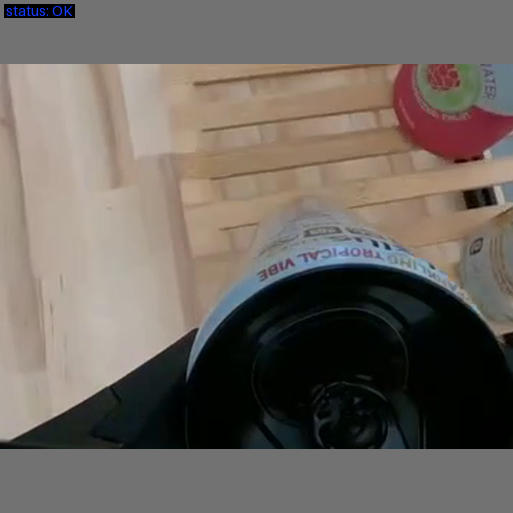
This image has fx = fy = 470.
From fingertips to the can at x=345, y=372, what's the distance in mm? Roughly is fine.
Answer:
33 mm away.
